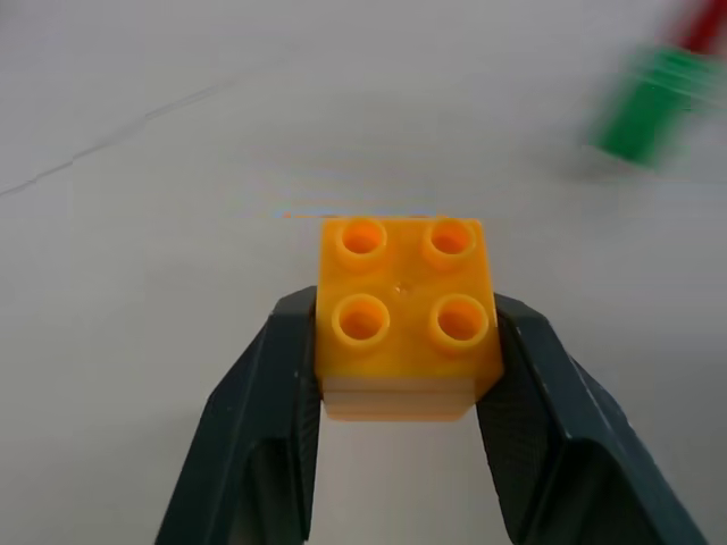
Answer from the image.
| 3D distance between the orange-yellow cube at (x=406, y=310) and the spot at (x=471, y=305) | 1 centimetre |
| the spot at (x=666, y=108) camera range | 19 centimetres |
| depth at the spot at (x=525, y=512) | 7 centimetres |
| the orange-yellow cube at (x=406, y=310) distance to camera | 8 centimetres |
